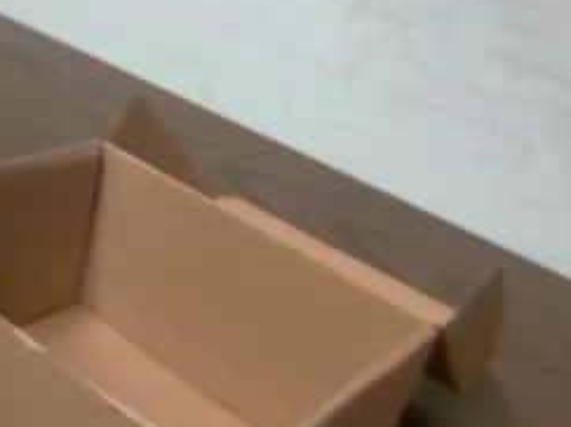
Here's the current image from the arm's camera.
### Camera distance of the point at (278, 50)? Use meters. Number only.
0.724

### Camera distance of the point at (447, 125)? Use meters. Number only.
0.658

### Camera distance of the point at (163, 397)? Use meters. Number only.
0.372

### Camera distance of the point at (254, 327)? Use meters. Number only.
0.354

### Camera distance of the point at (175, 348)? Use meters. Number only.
0.386

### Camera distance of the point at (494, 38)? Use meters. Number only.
0.623

